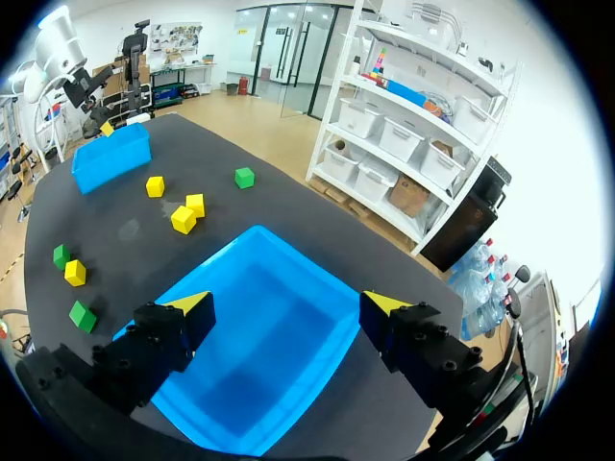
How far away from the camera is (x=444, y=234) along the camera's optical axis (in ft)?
4.110

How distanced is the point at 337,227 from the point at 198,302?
0.323 meters

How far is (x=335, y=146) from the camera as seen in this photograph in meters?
1.337

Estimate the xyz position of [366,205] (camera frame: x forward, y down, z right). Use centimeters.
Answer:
(150.9, -15.2, 54.3)

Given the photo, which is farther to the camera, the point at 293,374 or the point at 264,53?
the point at 264,53

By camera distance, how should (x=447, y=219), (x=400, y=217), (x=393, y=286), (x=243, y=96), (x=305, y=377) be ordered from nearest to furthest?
(x=305, y=377), (x=393, y=286), (x=447, y=219), (x=400, y=217), (x=243, y=96)

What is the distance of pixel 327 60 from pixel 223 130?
192.1cm

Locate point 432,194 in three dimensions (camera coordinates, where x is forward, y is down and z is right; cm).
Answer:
(132.4, -23.7, 106.9)

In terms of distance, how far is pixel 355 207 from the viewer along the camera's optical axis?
1.577 metres

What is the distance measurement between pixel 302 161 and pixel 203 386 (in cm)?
197.6

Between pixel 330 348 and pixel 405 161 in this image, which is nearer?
pixel 330 348

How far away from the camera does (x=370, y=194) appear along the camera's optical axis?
4.898ft

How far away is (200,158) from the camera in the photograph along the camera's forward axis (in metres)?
0.451

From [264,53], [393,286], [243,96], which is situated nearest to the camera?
[393,286]

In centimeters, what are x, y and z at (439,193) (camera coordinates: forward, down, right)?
(104.5, -19.7, 90.5)

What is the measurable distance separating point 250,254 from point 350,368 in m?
0.209

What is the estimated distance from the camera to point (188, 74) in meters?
2.538

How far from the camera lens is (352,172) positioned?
4.952 feet

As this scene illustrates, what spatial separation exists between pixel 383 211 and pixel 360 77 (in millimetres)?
997

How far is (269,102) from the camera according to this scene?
321.1 cm

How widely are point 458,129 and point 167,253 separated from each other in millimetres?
1450

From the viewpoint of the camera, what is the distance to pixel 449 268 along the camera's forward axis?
1326 mm

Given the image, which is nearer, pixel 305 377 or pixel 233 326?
pixel 305 377
